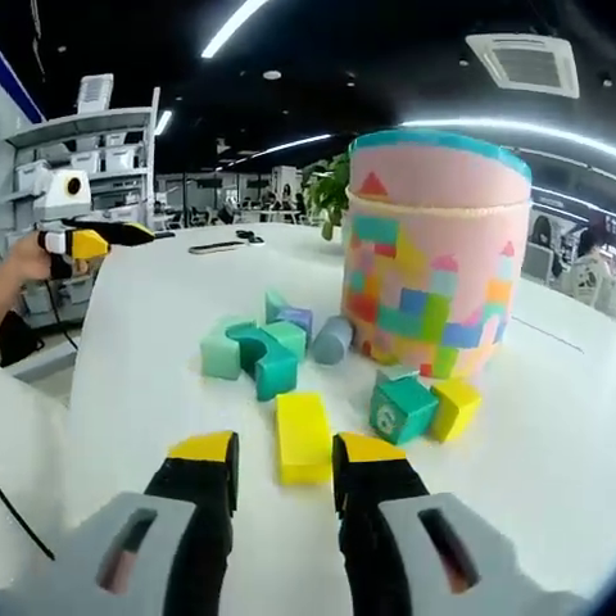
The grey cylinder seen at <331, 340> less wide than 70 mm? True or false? true
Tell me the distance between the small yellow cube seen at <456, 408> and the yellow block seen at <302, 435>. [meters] I get 0.094 m.
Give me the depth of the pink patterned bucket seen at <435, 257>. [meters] Its depth is about 0.170 m.
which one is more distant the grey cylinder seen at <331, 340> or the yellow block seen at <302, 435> Looks like the grey cylinder.
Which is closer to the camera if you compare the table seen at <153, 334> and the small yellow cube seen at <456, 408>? Going with the small yellow cube.
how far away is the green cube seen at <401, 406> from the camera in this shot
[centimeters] That's 13.6 cm.
